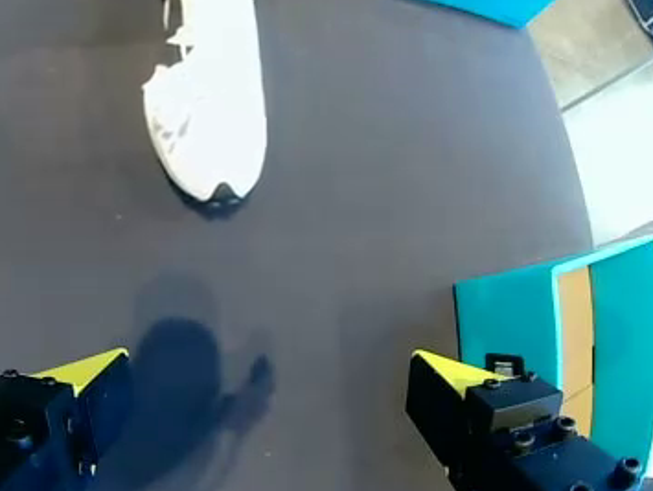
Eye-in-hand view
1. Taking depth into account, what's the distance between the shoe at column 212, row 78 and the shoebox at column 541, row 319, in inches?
About 13.6 in apart.
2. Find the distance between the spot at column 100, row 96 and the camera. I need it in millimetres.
That's 313 mm.
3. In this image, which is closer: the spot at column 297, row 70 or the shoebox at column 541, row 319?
That would be the shoebox at column 541, row 319.
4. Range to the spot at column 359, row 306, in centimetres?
Depth: 37.8 cm.
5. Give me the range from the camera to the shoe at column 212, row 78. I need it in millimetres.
I'd say 276 mm.
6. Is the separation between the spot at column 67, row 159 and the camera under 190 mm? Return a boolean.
false
